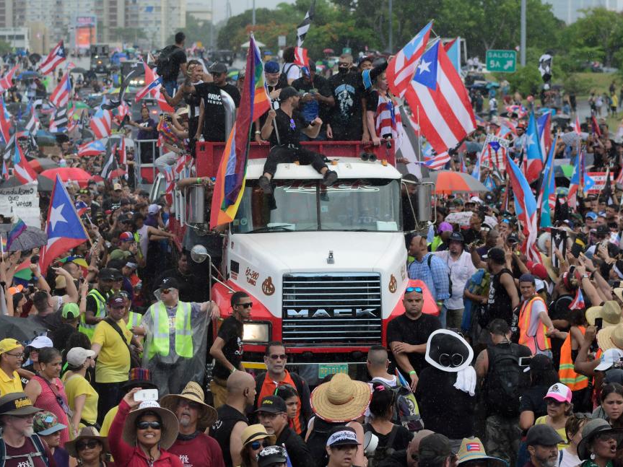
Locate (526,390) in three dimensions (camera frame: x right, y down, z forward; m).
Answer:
(1.76, 1.28, 10.31)

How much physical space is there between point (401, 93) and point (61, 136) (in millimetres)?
24349

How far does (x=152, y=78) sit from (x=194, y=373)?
19899 mm

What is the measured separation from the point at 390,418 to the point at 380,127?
6953 mm

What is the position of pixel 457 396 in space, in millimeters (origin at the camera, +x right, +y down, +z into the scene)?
(1174, 1314, 10142)

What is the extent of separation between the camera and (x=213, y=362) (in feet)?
42.4

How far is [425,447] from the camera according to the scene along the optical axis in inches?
300

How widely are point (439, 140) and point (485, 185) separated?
6974 mm

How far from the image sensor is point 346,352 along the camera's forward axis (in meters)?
12.7

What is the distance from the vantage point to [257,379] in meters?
10.4

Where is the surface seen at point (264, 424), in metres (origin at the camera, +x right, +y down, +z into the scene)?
(-0.32, 1.29, 8.53)

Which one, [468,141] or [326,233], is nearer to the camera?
[326,233]

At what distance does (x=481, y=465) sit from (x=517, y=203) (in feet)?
29.9

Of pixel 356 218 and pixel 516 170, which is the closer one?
pixel 356 218

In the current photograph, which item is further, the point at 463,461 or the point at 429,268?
the point at 429,268

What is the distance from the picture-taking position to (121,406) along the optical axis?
27.1ft

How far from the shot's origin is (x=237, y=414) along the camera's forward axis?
894 cm

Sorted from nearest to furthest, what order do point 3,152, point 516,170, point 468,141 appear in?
point 516,170, point 3,152, point 468,141

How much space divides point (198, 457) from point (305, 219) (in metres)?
5.72

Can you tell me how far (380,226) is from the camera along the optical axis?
542 inches

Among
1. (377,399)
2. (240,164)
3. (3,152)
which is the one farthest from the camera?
(3,152)

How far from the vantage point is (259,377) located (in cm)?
1048

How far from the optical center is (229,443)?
8781mm
